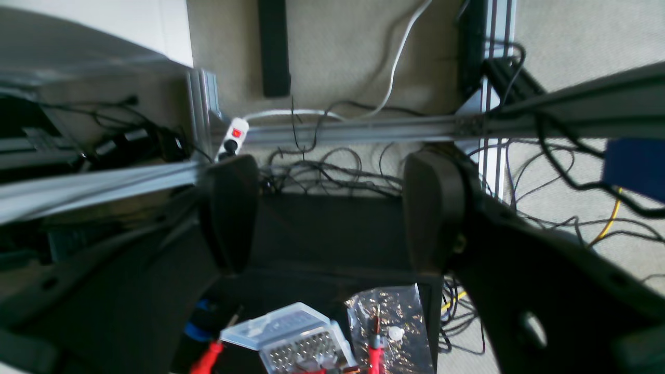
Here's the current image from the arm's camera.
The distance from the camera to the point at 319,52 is 70.8 centimetres.
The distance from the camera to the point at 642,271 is 71.7 centimetres.
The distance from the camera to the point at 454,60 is 63.3 centimetres.
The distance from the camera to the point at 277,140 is 75.6 centimetres.
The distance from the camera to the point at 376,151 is 73.6 centimetres.
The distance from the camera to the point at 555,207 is 74.2 centimetres.
